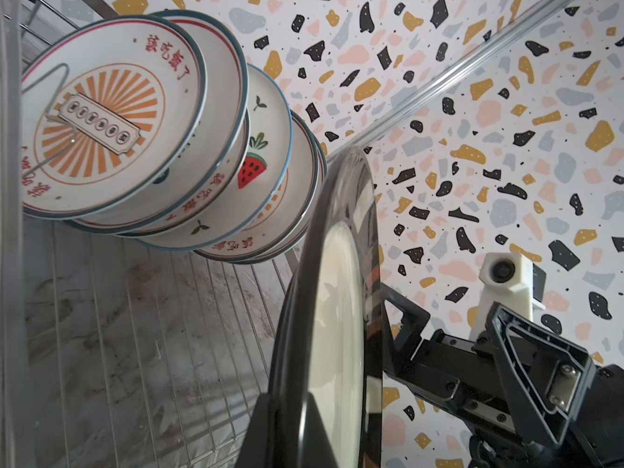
**How far does the dish rack at x=130, y=327 lie from the point of view of this shot? Report lengths in centimetres. No need to be exact.**
28

**Which one is more in the foreground, the spot at x=114, y=355 or the spot at x=420, y=73?**
spot at x=114, y=355

**What's the straight distance from the dish rack at x=130, y=327 over to the spot at x=114, y=355? Report lengths in centimetres. No need to be exact.**
3

